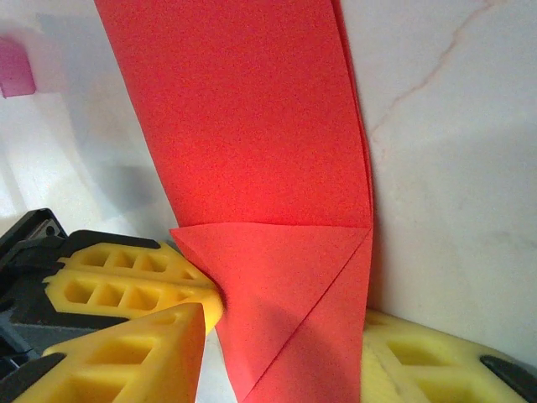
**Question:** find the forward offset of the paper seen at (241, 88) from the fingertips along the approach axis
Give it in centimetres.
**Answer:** 3 cm ahead.

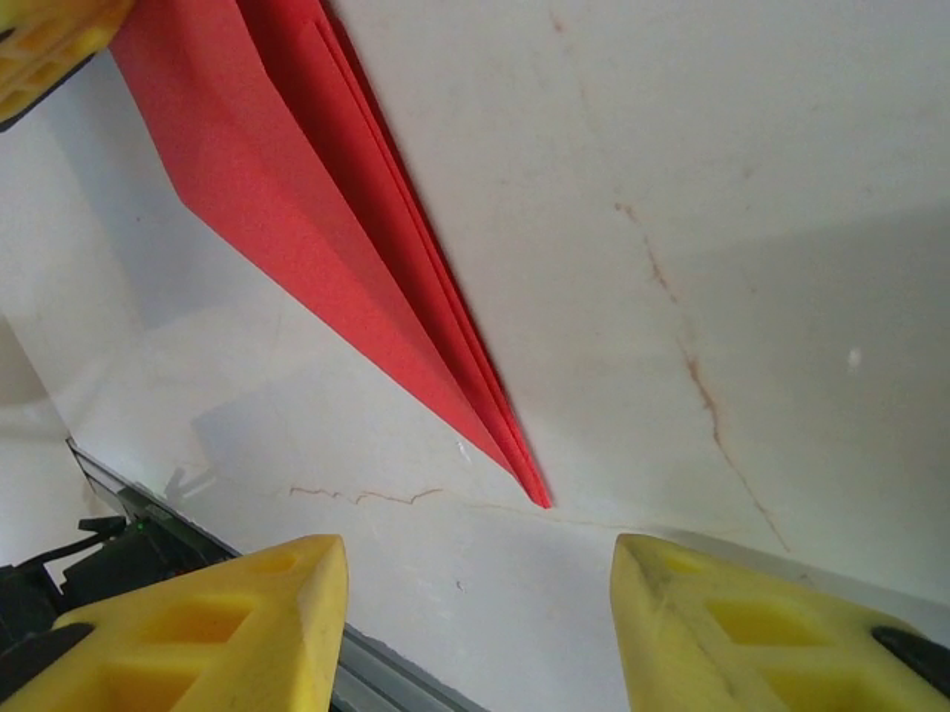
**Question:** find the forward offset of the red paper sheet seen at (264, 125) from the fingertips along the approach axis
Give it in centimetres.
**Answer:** 6 cm ahead.

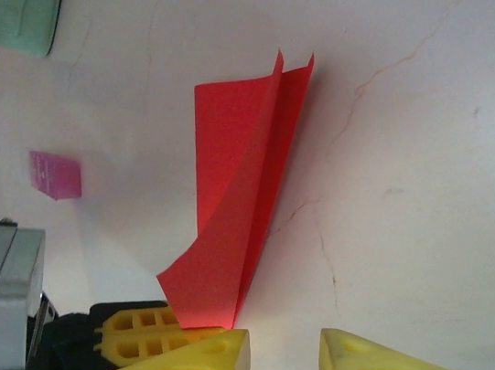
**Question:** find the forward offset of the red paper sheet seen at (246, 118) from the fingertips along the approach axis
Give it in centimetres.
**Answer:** 11 cm ahead.

